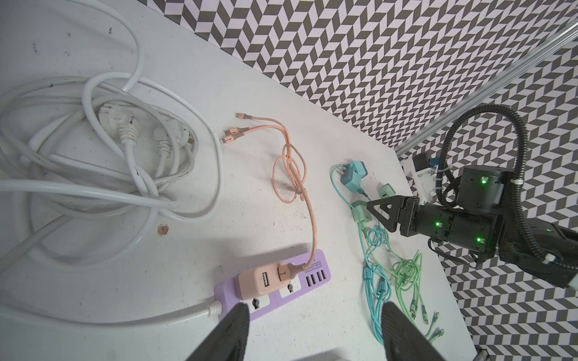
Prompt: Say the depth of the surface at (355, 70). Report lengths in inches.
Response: 22.0in

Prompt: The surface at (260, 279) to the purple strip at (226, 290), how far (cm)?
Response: 4.9cm

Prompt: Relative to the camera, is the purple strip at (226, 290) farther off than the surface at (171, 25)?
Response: no

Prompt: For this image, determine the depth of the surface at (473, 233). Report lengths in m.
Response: 0.304m

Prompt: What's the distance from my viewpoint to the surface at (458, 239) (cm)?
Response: 32.1cm

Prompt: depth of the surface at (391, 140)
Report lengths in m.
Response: 0.860m

